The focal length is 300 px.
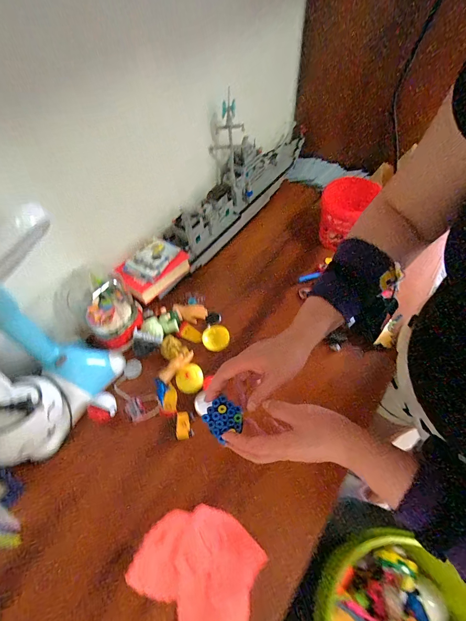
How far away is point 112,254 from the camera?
78.0 cm

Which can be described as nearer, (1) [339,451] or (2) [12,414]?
(1) [339,451]

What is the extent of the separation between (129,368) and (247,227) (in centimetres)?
43.4

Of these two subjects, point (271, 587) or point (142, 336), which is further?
point (142, 336)

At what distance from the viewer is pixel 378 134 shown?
2.717 feet

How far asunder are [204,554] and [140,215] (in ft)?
2.200

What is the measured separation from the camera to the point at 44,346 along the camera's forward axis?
0.499 meters

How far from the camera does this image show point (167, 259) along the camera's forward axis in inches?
23.93

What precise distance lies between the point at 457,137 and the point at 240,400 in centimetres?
40.0

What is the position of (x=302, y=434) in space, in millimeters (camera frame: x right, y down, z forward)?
(75, 134, 328)

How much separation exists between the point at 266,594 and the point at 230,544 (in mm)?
71

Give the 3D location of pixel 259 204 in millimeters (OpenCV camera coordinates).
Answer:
(67, -268, 770)

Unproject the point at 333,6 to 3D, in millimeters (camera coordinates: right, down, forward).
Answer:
(224, -678, 678)

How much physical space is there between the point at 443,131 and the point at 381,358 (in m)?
0.380

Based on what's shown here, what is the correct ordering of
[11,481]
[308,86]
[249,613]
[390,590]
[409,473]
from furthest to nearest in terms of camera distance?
1. [308,86]
2. [390,590]
3. [11,481]
4. [249,613]
5. [409,473]

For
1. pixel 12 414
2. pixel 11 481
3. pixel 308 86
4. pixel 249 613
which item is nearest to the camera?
pixel 249 613

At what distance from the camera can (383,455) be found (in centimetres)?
29.1

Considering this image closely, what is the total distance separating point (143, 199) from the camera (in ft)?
2.299

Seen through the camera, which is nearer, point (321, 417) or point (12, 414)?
point (321, 417)

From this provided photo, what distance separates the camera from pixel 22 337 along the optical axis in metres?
0.471

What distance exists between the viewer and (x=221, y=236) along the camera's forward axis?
0.708 metres

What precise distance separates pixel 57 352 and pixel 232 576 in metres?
0.421

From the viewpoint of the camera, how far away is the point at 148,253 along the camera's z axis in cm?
60.9
